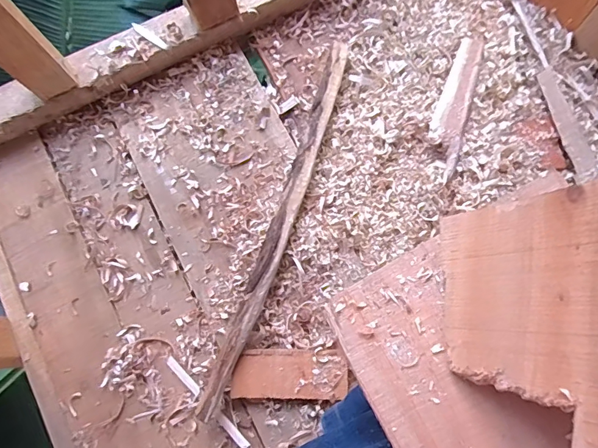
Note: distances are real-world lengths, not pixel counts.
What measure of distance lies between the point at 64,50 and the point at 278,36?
30.47 inches

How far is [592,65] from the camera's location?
0.48 meters

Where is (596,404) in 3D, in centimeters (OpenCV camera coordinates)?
(13.4, 8.2, 19.4)

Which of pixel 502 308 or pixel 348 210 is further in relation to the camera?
pixel 348 210

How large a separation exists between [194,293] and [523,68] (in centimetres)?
45.3

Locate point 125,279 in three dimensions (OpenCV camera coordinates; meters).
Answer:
(-0.191, 0.061, 0.476)

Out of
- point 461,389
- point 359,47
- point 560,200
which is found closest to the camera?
point 560,200

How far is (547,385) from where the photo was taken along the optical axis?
0.21 meters

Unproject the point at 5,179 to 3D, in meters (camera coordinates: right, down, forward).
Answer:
(-0.339, -0.051, 0.499)

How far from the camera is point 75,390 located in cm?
45.0

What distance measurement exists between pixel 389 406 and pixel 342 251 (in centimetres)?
21.4

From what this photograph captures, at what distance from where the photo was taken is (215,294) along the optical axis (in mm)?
469

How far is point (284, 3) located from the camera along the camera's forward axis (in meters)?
0.52

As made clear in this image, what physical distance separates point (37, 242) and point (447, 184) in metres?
0.46

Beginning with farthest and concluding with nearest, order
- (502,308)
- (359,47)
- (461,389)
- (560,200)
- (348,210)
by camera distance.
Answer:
(359,47) > (348,210) > (461,389) > (502,308) > (560,200)

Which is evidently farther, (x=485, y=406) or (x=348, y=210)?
(x=348, y=210)

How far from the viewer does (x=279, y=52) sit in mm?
532

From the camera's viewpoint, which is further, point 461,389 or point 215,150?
point 215,150

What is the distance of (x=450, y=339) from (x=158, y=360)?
1.026 ft

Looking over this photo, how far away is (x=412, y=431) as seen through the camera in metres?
0.27

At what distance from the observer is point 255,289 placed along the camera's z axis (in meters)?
0.45

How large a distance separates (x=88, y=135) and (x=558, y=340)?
1.659 feet

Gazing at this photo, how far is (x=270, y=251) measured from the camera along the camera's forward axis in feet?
1.50
